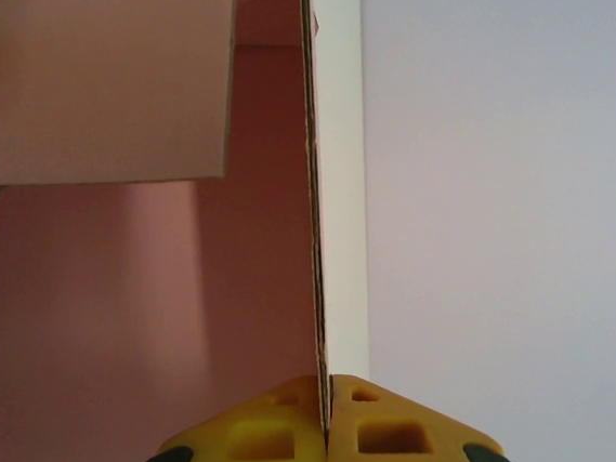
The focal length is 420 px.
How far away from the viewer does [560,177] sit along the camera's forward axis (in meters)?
0.47

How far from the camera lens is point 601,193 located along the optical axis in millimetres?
460

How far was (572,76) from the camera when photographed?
46.0 centimetres

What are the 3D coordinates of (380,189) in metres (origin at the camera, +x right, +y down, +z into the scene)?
(0.094, -0.053, 0.544)

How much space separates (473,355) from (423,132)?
0.29m

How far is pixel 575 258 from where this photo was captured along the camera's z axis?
473mm

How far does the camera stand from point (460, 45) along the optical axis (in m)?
0.49

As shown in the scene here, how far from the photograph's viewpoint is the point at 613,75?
0.45 meters

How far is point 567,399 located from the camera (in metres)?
0.49

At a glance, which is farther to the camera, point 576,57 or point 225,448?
point 576,57

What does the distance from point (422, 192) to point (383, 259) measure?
0.10 meters

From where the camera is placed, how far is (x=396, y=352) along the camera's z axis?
0.56 meters

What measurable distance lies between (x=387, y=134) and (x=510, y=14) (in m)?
0.19

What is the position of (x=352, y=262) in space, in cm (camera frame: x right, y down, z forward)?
(5.1, 3.6, 48.8)

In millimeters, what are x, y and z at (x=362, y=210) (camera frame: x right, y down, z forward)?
(68, -26, 533)

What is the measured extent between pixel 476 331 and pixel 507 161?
211 mm

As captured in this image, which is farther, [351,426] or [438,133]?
[438,133]

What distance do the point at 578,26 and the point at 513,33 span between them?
66 mm

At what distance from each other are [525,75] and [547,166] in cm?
10.7

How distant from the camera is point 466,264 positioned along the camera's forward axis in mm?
515

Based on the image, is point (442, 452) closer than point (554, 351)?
Yes
